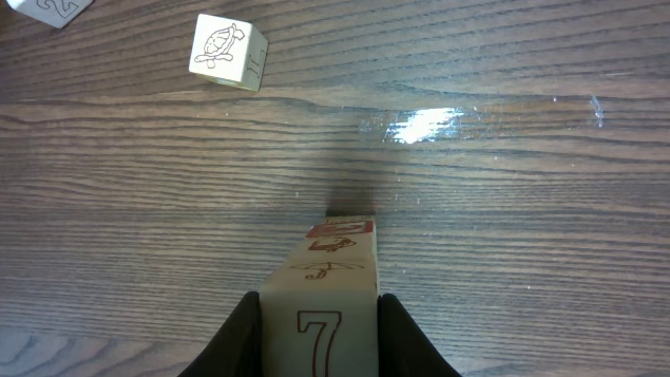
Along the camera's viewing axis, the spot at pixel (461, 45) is 191 millimetres out.
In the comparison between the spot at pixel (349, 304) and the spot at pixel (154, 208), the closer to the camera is the spot at pixel (349, 304).
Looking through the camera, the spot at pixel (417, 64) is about 194 millimetres away.
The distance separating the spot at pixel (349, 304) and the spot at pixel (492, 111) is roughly 157 millimetres.
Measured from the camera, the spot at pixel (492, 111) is 191 millimetres away.
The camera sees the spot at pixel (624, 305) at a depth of 191 millimetres.
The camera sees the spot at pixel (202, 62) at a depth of 179 millimetres.
